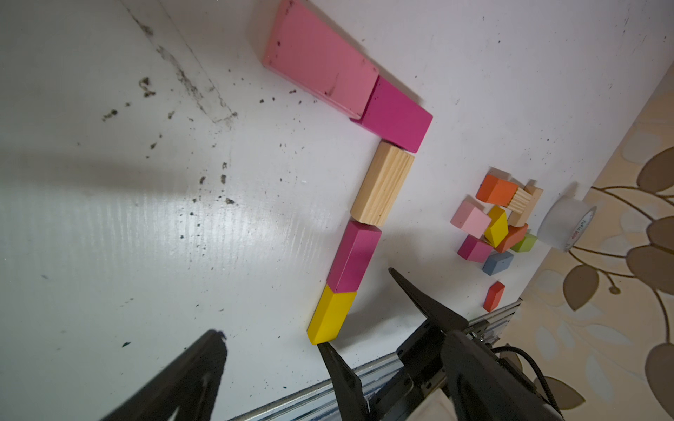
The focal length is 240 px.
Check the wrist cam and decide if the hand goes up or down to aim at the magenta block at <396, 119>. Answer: Up.
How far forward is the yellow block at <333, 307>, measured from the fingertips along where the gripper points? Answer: 92 mm.
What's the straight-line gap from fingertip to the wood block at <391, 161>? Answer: 123 mm.
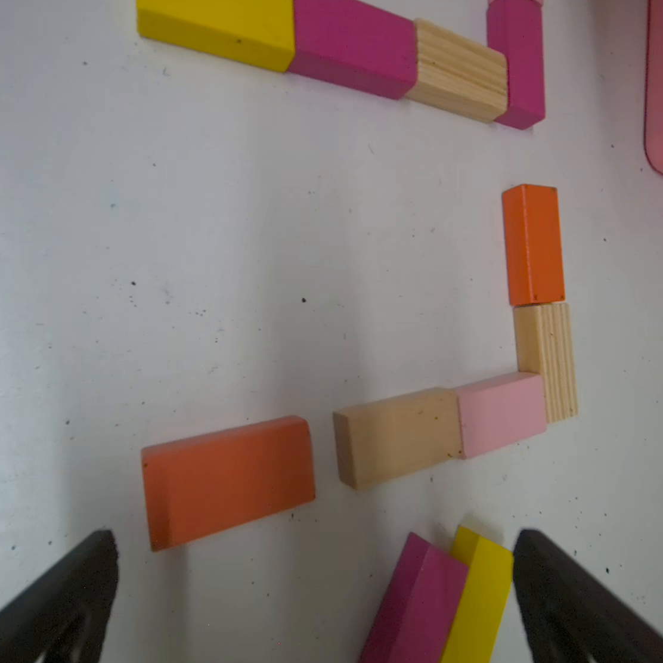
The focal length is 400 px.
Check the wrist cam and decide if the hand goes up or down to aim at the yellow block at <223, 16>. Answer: Up.
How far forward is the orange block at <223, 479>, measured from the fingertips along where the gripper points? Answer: 42 mm.
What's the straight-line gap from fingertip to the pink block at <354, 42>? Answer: 192 mm.
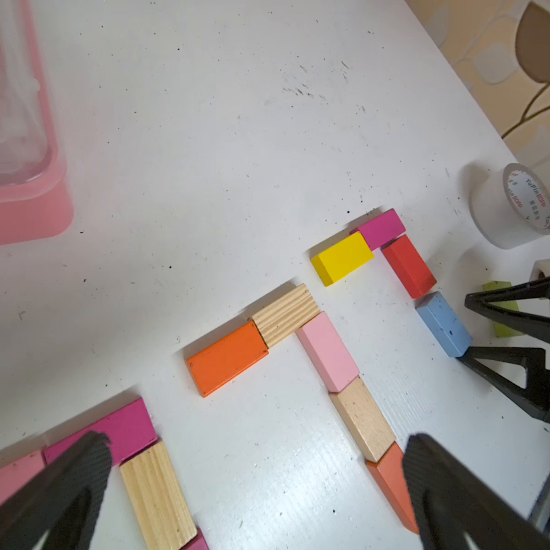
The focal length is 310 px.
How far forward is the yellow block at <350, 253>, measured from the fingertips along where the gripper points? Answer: 218 mm.
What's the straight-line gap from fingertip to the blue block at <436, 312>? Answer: 294 mm.
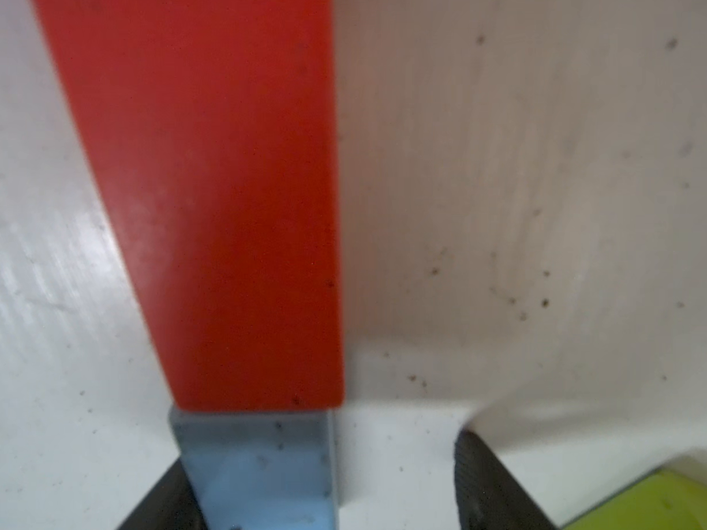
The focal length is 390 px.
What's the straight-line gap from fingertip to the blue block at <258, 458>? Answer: 29 mm.
